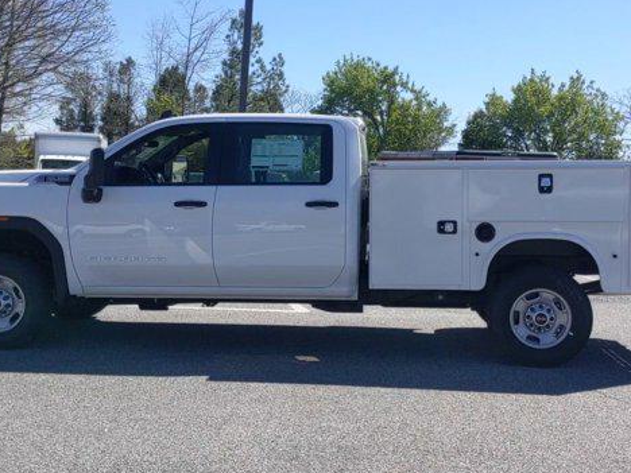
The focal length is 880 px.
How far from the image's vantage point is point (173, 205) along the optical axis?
24.5 ft

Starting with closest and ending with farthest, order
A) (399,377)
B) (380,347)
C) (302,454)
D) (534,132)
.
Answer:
(302,454) → (399,377) → (380,347) → (534,132)

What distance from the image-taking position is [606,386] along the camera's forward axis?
6.92 m

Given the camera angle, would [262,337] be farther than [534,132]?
No

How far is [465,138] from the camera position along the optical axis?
65668mm

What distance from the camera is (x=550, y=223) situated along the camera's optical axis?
7272mm

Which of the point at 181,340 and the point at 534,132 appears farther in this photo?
the point at 534,132

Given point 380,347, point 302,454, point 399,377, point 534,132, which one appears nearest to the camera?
point 302,454

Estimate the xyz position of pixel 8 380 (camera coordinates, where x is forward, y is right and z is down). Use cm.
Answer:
(662, -233, 110)

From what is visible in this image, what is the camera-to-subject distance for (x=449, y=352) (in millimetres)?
8139

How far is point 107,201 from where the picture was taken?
297 inches

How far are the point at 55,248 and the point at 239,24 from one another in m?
33.9

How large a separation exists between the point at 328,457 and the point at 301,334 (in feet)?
12.7

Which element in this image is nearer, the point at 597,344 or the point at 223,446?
the point at 223,446

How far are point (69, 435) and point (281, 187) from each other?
2.95 m

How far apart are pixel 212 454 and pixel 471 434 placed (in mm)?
1630

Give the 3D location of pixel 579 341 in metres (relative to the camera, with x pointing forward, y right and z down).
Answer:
(7.38, 2.18, 0.87)

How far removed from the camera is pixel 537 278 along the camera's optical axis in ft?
24.4

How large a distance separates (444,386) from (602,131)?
58.1 meters

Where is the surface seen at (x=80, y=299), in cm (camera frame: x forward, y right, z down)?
(814, -219, 59)

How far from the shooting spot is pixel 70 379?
673cm

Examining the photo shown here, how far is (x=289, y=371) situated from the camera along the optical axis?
718cm

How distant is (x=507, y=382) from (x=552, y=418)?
1.05 meters
